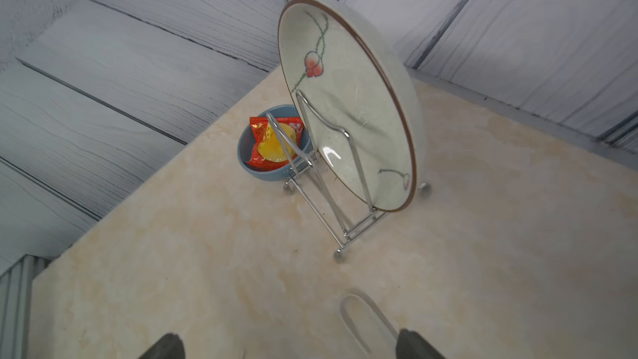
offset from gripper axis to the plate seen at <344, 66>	Right: 1.4 inches / up: 3.4 inches
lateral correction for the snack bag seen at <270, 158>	Left: 1.2 inches
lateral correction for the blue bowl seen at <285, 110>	Left: 0.5 inches
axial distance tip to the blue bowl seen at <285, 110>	12.6 inches
